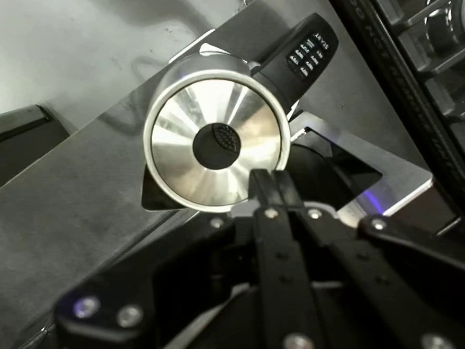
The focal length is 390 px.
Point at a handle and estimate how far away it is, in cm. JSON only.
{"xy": [290, 70], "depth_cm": 30.5}
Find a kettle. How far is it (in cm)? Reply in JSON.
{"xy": [217, 135], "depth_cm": 30.1}
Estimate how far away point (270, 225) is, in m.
0.121
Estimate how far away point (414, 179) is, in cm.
22.8
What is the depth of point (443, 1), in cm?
39.1
